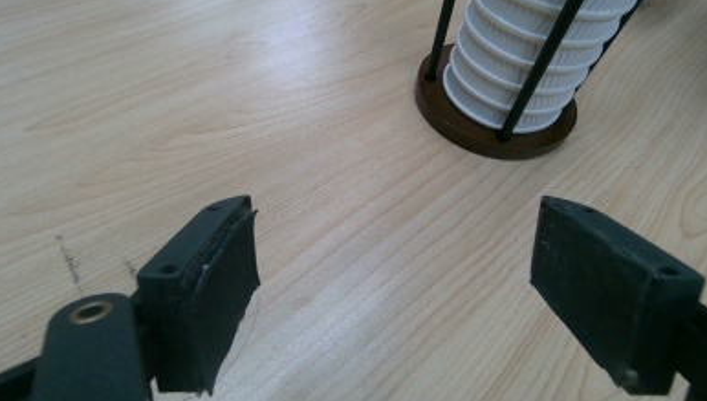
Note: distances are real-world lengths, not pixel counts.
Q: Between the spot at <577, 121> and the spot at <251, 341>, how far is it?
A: roughly 250 millimetres
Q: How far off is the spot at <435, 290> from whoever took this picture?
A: roughly 190 millimetres
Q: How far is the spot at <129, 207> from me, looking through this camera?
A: roughly 199 millimetres
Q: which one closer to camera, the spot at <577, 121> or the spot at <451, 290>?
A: the spot at <451, 290>
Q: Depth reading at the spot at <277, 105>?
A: roughly 251 millimetres
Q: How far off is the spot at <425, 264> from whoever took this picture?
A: roughly 197 millimetres
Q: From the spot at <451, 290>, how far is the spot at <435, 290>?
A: roughly 8 millimetres
